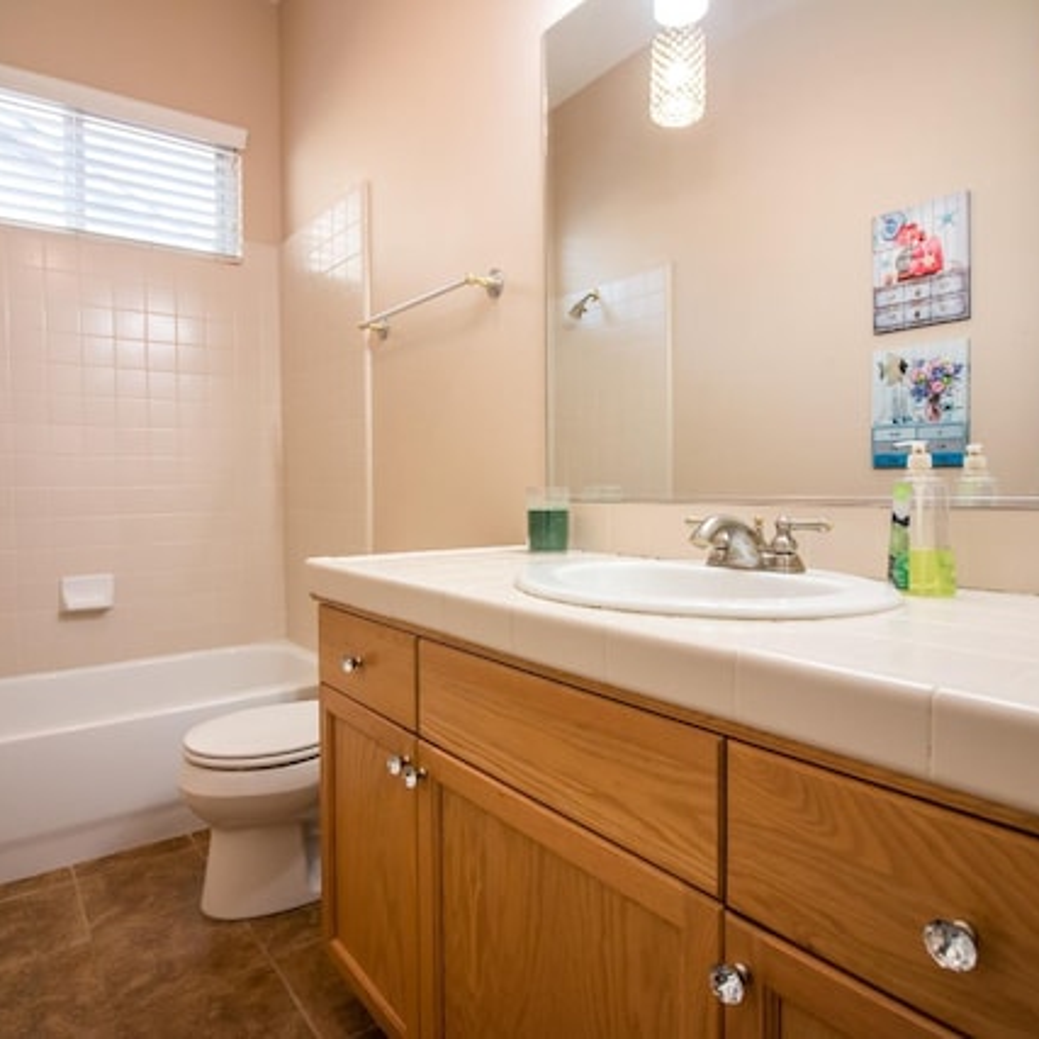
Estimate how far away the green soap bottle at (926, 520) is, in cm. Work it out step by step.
Endpoints: (922, 443), (921, 596)
Physical size ≈ 19.5 cm
Size in the image = √((922 - 921)² + (596 - 443)²) = 153 px
Focal length ≈ 700 px
Depth = focal length · physical size / size in the image = 700 · 19.5 / 153 = 89.2 cm
